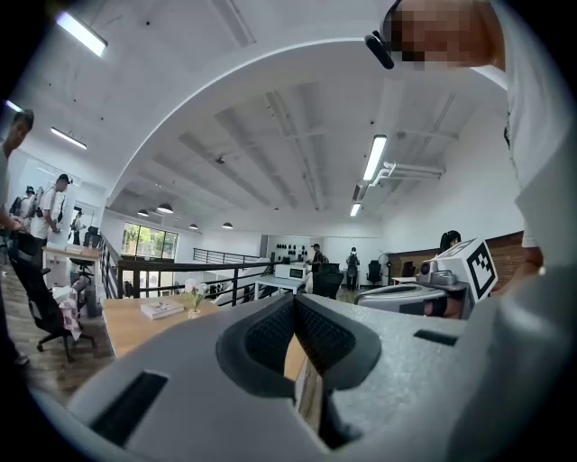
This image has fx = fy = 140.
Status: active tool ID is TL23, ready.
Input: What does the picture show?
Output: A wide-angle view from a gripper in a bright, white-walled workspace with desks, railings, office chairs and several people.
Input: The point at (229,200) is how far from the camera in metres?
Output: 6.11 metres.
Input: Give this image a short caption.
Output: Gripper's view of a busy open workspace
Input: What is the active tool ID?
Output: TL23
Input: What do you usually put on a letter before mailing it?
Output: A postage stamp
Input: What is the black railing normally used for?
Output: Keeping people from falling
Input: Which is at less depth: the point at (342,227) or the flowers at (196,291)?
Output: The flowers at (196,291).
